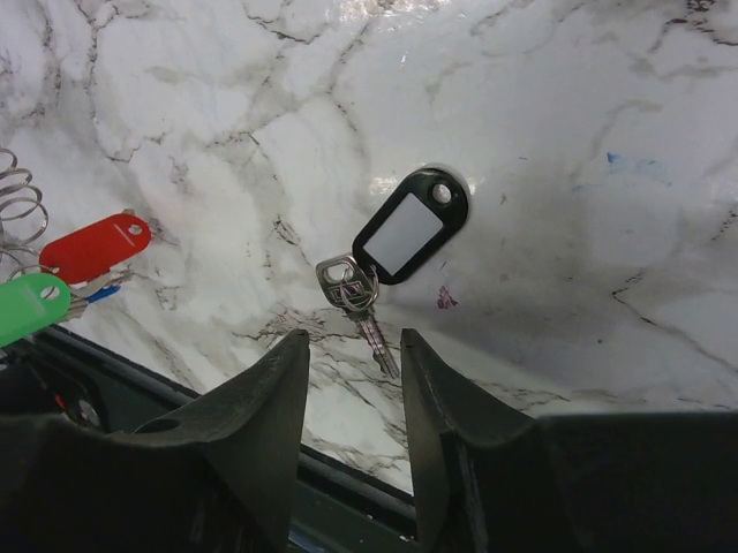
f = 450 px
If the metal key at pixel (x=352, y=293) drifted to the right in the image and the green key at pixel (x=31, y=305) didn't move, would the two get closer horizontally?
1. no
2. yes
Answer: 1.
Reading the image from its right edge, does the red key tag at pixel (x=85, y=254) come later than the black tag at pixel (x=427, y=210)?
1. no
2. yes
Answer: 2.
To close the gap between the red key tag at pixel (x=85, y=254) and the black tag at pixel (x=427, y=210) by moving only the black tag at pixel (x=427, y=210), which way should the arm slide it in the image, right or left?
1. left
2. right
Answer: 1.
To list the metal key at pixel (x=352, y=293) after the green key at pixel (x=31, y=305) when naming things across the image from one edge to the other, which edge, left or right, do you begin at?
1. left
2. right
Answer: 1.
